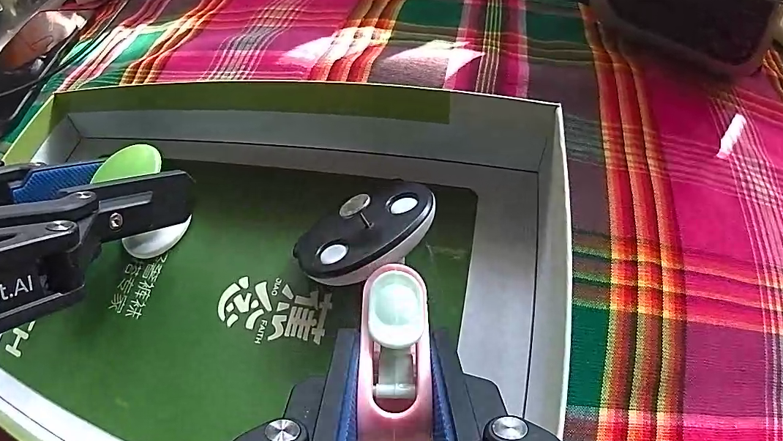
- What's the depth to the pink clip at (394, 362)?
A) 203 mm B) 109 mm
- B
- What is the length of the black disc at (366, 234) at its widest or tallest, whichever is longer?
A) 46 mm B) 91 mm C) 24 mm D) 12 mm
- A
